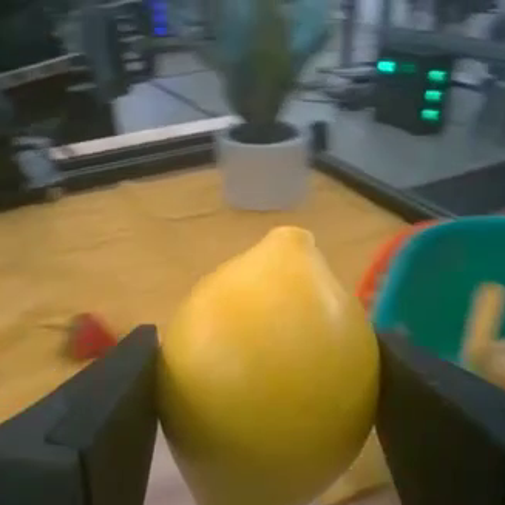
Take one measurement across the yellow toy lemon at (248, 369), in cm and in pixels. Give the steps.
Real size: about 4.5 cm
Opposite edges: (193, 289), (329, 487)
Size in the image = sqrt((329 - 193)^2 + (487 - 289)^2) = 240 px
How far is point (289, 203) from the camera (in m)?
0.546
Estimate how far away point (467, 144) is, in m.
3.145
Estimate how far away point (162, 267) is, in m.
0.459
